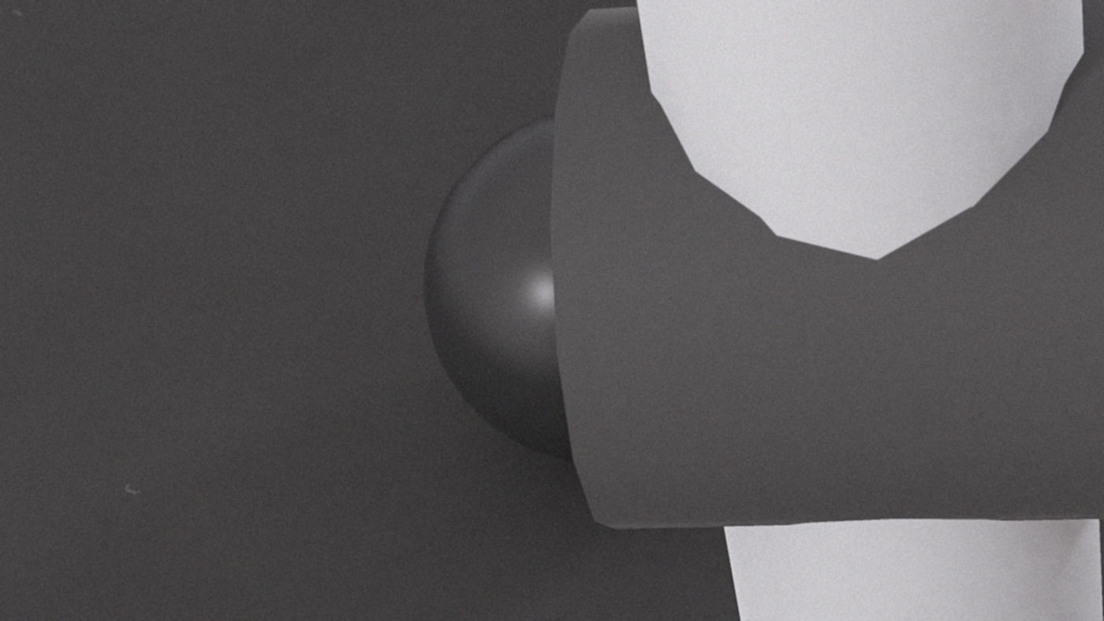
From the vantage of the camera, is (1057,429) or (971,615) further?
(971,615)

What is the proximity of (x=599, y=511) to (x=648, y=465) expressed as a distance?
0.012 meters

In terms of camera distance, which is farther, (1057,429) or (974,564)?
(974,564)

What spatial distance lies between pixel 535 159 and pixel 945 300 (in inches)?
8.19

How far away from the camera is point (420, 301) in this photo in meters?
0.557

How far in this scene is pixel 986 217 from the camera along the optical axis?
0.277m

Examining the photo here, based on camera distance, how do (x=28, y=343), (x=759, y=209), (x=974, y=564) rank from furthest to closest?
(x=28, y=343), (x=974, y=564), (x=759, y=209)

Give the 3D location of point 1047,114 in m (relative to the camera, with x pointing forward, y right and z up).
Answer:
(0.278, 0.051, 0.020)

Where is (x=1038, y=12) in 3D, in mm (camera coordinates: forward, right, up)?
(269, 49, 30)

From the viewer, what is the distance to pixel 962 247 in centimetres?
27.8

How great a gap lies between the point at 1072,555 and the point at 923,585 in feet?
0.072

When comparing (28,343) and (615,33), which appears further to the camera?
(28,343)

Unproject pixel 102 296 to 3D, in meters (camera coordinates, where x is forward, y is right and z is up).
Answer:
(0.575, -0.097, 0.003)

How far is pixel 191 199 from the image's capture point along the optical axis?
0.594 metres

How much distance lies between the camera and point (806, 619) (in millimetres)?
325

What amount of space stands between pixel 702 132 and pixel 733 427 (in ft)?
0.106

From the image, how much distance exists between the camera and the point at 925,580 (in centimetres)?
31.3

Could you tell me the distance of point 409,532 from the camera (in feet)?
1.673

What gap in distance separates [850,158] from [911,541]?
0.184 feet

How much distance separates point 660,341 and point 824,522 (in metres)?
0.038

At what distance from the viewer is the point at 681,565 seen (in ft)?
1.616

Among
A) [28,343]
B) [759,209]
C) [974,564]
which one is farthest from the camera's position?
[28,343]

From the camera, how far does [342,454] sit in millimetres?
528
